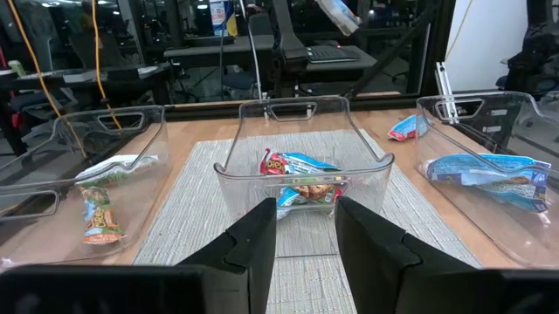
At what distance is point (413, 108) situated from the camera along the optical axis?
0.728 metres

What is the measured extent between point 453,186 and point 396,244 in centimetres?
38.9

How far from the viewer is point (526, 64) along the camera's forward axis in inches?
28.15

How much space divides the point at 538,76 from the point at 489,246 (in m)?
0.675

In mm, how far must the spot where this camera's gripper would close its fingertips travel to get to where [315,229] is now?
239

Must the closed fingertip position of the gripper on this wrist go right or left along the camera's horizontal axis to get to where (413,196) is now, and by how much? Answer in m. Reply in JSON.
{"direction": "right", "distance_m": 0.170}

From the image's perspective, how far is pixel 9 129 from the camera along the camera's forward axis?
2166 millimetres

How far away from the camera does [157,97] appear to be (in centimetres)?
198.1

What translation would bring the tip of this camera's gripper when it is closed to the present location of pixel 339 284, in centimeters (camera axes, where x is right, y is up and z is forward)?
(4.4, -9.8, 15.5)

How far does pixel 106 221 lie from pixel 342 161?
0.356 metres

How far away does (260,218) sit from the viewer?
8.3 cm

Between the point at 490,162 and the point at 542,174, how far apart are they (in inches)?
1.88

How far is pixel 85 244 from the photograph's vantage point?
0.334 meters

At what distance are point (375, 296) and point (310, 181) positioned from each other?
0.610 ft

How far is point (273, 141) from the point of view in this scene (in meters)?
0.585

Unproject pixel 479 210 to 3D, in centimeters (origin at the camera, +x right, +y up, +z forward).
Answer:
(24.5, -6.3, 34.8)

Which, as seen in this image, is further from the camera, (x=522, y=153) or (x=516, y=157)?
(x=522, y=153)

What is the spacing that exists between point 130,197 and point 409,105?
0.671 meters

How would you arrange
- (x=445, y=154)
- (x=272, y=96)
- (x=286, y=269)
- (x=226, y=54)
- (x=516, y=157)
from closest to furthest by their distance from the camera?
(x=286, y=269), (x=516, y=157), (x=445, y=154), (x=272, y=96), (x=226, y=54)

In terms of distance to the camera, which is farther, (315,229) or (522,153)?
(522,153)

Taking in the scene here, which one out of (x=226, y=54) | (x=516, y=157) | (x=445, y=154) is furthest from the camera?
(x=226, y=54)

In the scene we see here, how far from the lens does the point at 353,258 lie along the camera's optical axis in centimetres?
8.6

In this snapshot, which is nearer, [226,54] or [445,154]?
[445,154]

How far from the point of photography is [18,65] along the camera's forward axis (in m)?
1.528

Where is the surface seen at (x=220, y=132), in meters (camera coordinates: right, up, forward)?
(-0.142, 0.065, 0.657)

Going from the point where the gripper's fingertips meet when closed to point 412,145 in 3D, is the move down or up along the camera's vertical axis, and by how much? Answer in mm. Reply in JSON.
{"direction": "up", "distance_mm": 47}

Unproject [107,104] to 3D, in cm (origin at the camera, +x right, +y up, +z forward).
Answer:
(-110.8, 35.6, 178.5)
